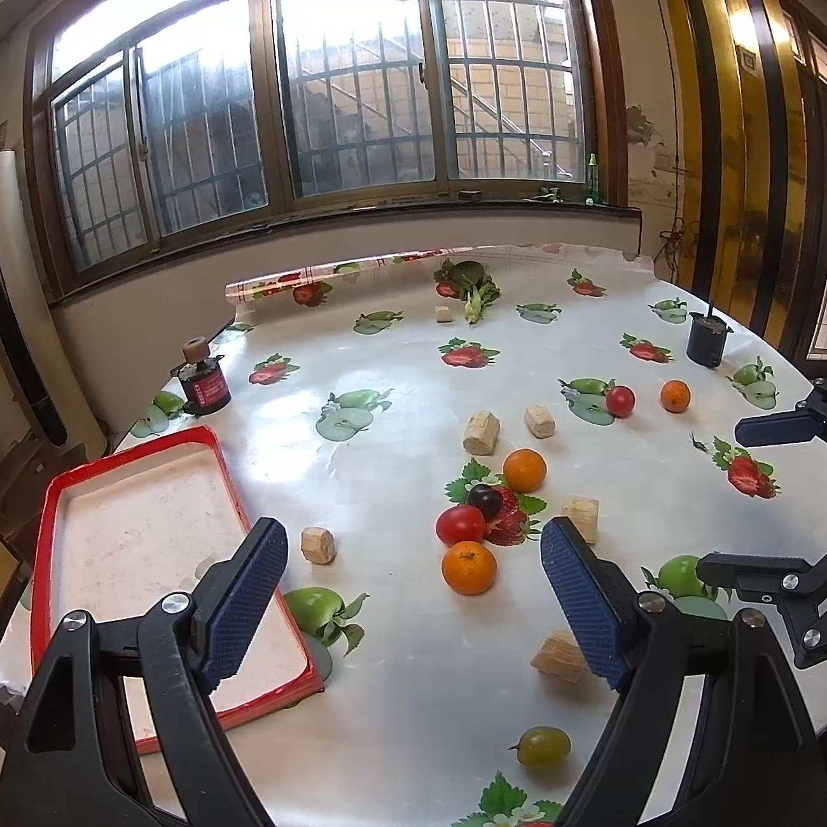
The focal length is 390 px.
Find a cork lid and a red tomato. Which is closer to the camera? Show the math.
Cork lid: at (194, 348), depth ≈ 41.5 cm
Red tomato: at (462, 523), depth ≈ 26.0 cm
Compare the depths: 26.0 < 41.5
Answer: red tomato
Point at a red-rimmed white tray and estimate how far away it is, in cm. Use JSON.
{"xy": [130, 523], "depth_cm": 28.8}
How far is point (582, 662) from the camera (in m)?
0.168
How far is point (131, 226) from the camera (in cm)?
141.4
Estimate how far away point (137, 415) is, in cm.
177.7
